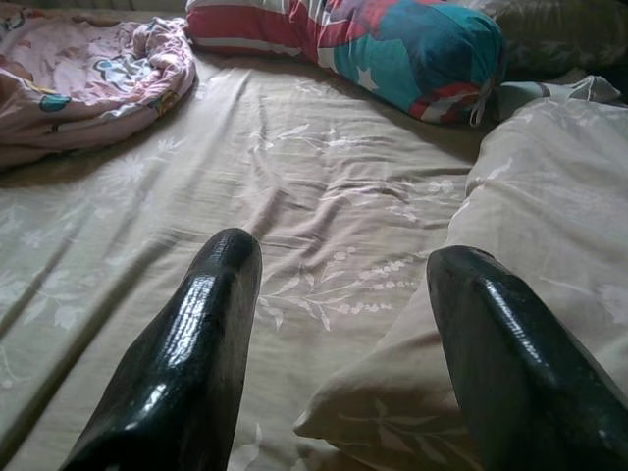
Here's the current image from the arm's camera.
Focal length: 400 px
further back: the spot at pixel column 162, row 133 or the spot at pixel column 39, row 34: spot at pixel column 39, row 34
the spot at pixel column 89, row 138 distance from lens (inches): 26.4
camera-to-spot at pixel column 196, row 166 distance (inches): 26.1
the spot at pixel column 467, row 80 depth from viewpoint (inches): 25.6
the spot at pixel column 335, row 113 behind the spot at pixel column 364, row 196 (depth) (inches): 6.7
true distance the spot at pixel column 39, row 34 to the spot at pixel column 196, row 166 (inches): 29.9
